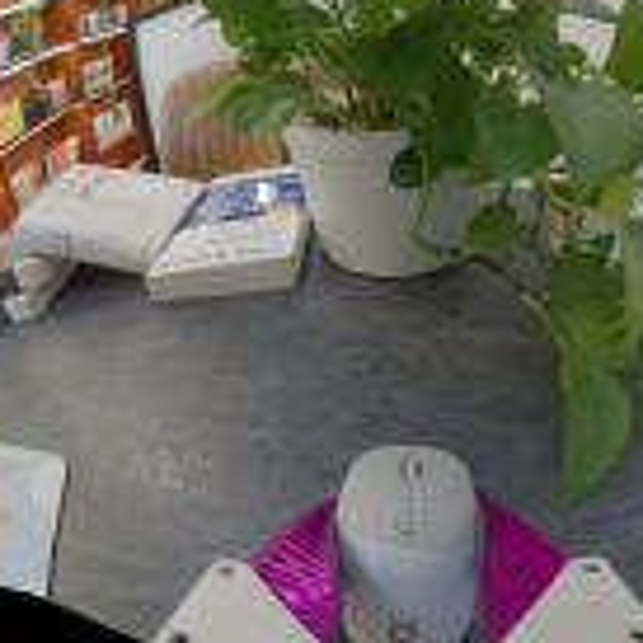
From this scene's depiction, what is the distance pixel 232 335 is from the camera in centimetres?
30.8

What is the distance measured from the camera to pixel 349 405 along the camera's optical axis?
0.243 metres

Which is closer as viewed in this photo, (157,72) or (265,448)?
(265,448)

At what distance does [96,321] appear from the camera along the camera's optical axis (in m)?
0.360

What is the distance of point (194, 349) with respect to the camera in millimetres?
303

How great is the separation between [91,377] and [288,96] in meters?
0.262

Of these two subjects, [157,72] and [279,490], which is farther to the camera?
[157,72]

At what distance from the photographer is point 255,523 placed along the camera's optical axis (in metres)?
0.196

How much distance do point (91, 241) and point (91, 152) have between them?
235.7cm

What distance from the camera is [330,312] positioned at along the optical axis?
1.012ft

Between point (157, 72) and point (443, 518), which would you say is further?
point (157, 72)

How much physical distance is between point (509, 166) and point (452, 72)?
0.258 feet

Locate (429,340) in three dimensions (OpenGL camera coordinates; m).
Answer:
(0.073, -0.012, -0.271)

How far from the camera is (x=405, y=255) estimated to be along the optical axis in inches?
12.04

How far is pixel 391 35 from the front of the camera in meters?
0.158

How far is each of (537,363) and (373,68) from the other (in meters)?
0.203

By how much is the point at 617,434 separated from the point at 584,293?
7.6 centimetres

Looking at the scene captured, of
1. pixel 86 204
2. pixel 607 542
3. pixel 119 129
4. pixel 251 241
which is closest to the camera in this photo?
pixel 607 542

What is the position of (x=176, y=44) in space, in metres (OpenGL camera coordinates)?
(-0.550, 0.933, -1.084)

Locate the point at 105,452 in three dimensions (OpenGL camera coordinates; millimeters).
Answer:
(-154, -86, -244)

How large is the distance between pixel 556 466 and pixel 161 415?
24.8 centimetres

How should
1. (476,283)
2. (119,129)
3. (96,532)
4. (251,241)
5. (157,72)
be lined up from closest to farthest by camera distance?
(96,532) < (476,283) < (251,241) < (157,72) < (119,129)

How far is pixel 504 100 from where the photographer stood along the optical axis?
0.150 metres
